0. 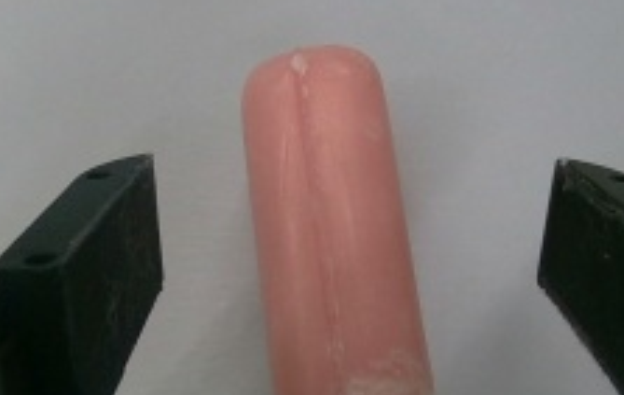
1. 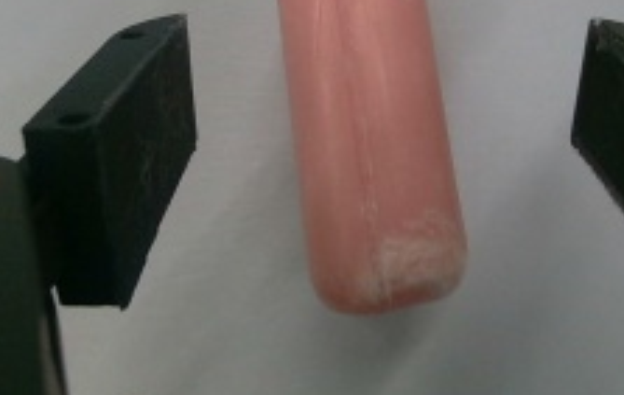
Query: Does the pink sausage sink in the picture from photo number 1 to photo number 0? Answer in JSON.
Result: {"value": "yes"}
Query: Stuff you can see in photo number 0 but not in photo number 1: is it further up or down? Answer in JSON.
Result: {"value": "up"}
